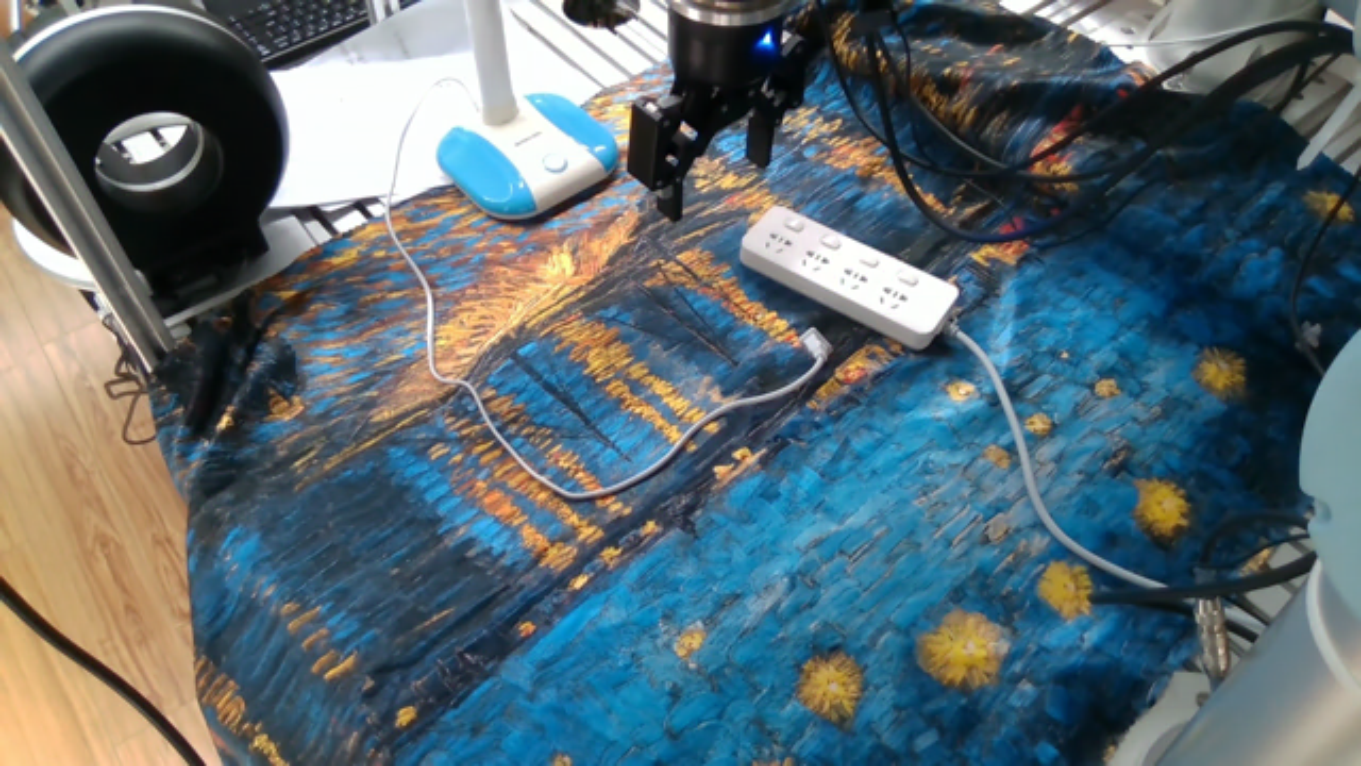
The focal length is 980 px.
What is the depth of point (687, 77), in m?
0.637
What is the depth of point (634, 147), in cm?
66.6
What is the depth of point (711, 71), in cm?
62.5
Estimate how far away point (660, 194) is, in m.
0.703
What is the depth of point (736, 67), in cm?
62.2
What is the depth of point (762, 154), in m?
0.750
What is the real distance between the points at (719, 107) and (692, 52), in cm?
4.8
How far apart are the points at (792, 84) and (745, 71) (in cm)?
9.4
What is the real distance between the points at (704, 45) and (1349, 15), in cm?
34.9
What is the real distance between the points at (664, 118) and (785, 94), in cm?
13.4
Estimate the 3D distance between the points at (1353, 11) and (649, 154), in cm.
40.0
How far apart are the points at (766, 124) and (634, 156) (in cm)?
11.7
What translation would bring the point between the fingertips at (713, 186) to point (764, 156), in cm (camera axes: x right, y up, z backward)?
3.9, 2.4, -0.5
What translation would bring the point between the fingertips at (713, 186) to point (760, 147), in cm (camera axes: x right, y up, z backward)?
3.6, 3.0, -0.4
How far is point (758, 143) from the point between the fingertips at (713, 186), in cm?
4.7
